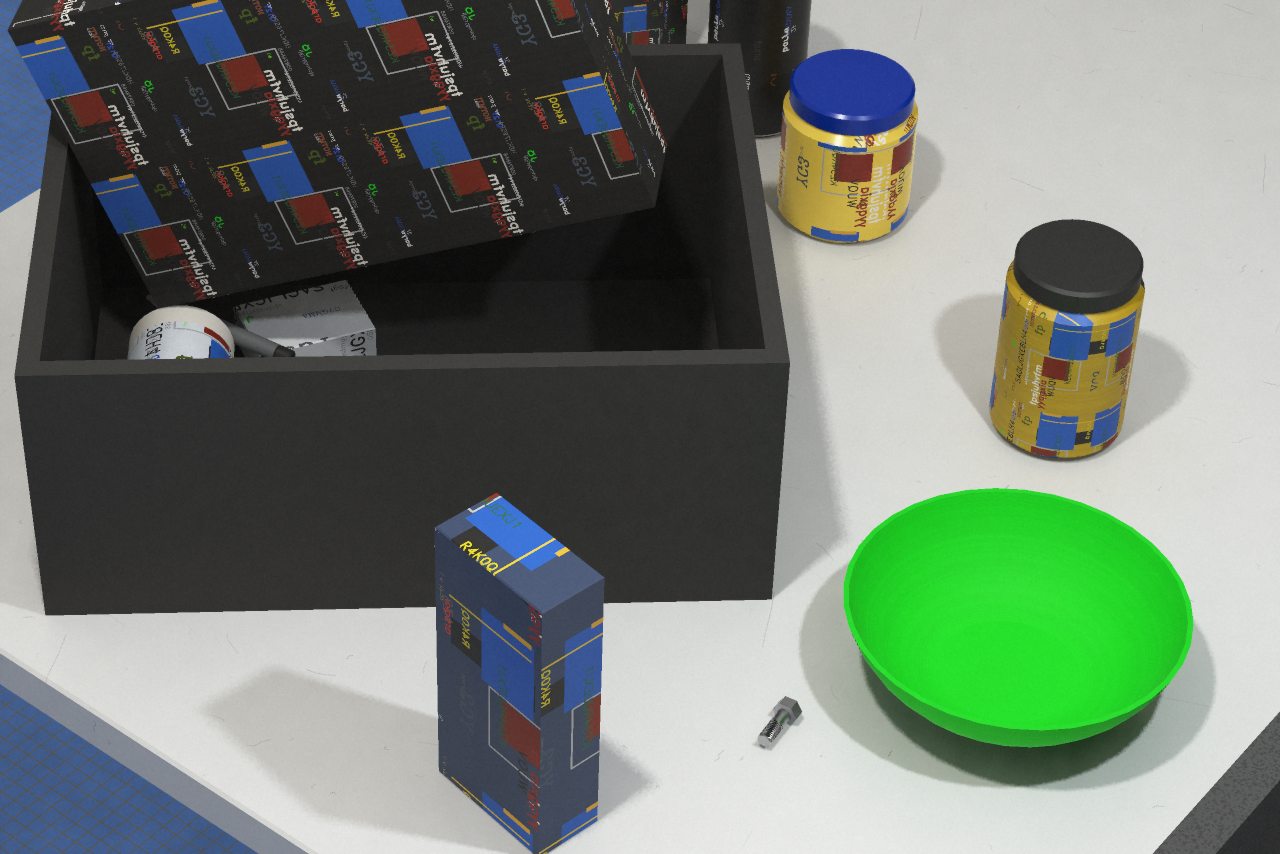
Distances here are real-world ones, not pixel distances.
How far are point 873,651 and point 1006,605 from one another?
0.338 ft

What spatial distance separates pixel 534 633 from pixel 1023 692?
0.325 meters

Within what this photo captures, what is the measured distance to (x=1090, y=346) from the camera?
1.785 metres

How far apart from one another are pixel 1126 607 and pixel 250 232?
0.534m

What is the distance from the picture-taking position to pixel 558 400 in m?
1.645

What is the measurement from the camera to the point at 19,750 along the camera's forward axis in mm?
2502

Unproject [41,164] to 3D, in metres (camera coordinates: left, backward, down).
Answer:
(0.592, -3.106, -0.259)

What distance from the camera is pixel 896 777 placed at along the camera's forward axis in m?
1.647

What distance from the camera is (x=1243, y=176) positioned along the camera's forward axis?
206.9cm

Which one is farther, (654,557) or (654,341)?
(654,341)

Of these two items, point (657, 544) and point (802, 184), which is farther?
point (802, 184)

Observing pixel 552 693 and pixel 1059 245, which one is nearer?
pixel 552 693

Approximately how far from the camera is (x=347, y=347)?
187.4cm

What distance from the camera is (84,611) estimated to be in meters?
1.721

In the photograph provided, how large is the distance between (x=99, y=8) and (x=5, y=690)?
989mm

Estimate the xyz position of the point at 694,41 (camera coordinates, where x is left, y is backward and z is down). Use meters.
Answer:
(-0.038, -2.173, -0.267)

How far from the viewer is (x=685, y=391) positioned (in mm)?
1646
